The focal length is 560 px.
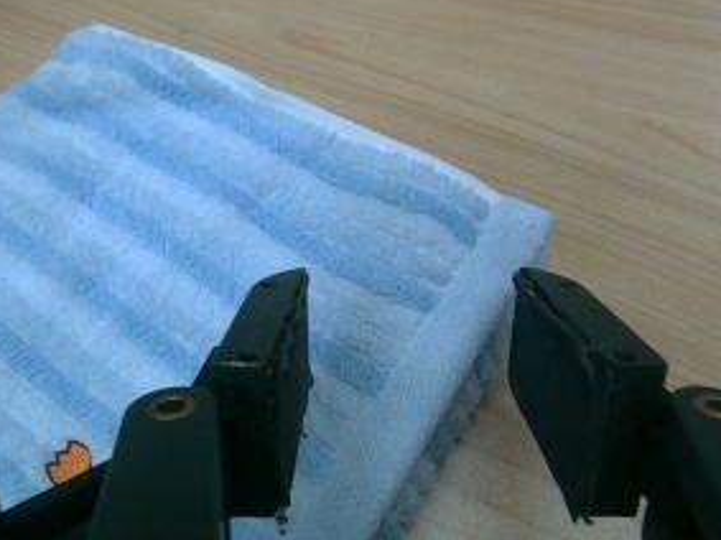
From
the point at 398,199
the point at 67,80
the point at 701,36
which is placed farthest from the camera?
the point at 701,36

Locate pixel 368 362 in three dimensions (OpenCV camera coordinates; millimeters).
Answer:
(1, 18, 106)

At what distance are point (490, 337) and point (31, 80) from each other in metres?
0.14

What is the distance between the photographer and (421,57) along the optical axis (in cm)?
17.6

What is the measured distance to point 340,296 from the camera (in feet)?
0.38

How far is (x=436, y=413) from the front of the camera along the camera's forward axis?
9.7 cm

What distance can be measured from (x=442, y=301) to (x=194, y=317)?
0.172ft

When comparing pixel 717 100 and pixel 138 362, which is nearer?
pixel 138 362

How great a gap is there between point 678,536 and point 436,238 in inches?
2.60

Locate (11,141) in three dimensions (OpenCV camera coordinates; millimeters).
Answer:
(-91, -33, 144)

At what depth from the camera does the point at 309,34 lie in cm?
18.6

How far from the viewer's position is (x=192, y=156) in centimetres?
13.8

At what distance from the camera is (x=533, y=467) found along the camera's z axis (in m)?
0.11

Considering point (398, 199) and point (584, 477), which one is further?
point (398, 199)

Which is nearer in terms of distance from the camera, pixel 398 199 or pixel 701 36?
pixel 398 199

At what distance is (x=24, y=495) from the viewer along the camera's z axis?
10.3cm

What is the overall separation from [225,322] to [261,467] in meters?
0.05

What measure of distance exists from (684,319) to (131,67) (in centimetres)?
15.2

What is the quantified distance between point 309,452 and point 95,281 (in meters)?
0.06

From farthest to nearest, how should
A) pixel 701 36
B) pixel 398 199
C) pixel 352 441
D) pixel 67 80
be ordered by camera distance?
pixel 701 36 → pixel 67 80 → pixel 398 199 → pixel 352 441

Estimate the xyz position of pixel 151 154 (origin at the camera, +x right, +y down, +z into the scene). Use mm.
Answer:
(-52, -29, 139)

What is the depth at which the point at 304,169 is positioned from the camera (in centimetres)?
13.2

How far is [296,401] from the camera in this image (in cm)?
8.7
